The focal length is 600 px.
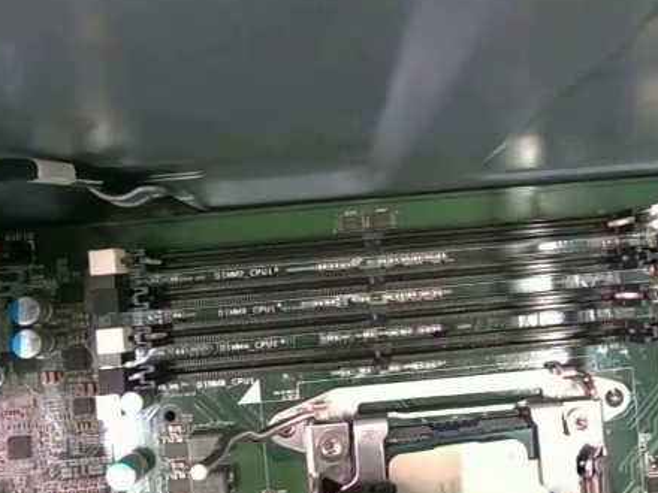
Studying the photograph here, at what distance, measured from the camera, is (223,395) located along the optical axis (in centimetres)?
16.5

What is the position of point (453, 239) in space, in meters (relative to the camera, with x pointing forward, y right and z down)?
(0.169, 0.035, -0.002)

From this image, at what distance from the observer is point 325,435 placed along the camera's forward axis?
159 mm

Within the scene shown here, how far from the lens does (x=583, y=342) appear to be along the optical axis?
16.6 cm

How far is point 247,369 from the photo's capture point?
16.6cm

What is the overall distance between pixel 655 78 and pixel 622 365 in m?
0.100

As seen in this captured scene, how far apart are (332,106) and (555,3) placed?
4.2 cm

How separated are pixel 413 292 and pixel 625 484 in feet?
0.272

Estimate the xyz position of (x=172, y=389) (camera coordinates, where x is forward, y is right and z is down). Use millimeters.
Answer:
(165, -44, 40)

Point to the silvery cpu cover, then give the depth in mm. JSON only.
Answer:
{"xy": [592, 469], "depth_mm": 158}

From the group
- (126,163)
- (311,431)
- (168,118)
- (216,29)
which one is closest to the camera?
(216,29)

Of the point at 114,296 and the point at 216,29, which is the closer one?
the point at 216,29

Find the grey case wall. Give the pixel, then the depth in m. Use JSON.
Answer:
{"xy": [310, 39], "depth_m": 0.077}

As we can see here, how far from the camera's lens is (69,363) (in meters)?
0.165

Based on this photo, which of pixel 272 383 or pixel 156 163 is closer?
pixel 156 163

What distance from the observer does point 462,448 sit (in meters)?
0.157

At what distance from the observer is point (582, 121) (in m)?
0.118

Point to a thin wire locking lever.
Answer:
(251, 435)

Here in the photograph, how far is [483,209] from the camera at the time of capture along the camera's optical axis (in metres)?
0.170

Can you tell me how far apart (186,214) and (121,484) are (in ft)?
0.249
